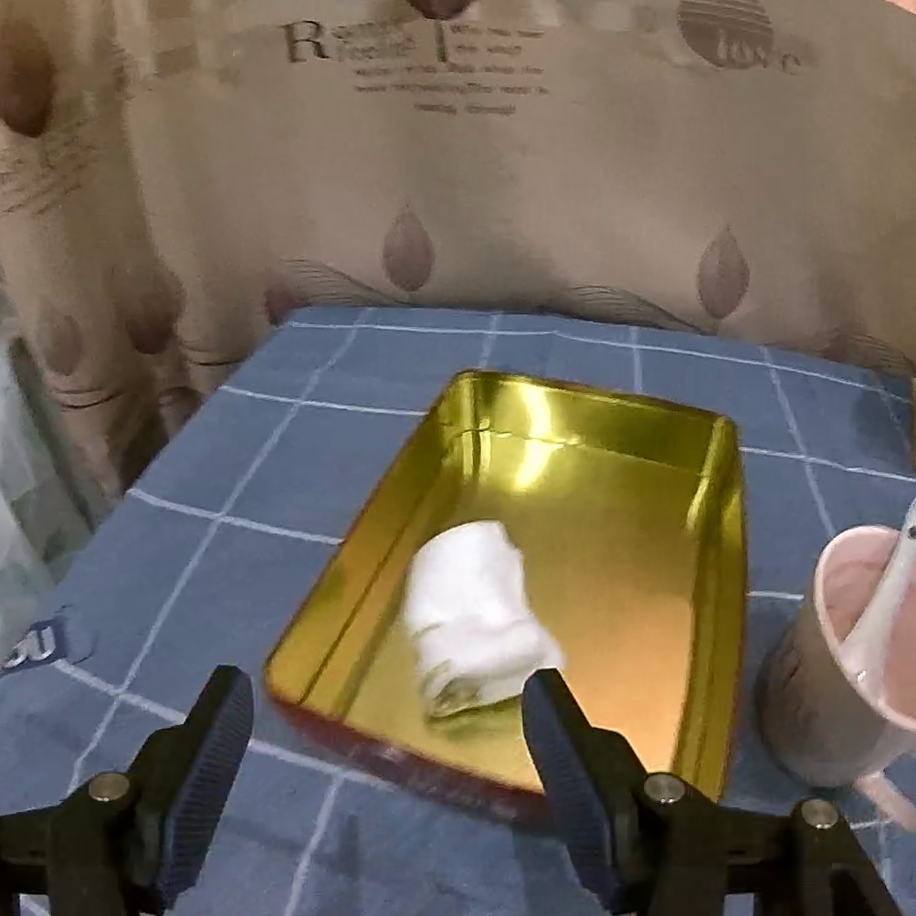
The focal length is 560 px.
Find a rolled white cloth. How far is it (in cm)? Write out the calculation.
Pixel: (474, 617)
Edges: (434, 537), (502, 701)
Span in the image = √((502 - 434)² + (701 - 537)²) = 178 px
True span ≈ 7.9 cm
Depth = focal length × true span / span in the image = 560 × 7.9 / 178 = 24.9 cm
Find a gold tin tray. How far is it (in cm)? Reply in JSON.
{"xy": [716, 535], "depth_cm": 27.0}
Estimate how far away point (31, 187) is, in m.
0.385
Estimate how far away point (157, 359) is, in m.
0.661
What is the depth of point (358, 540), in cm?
25.6
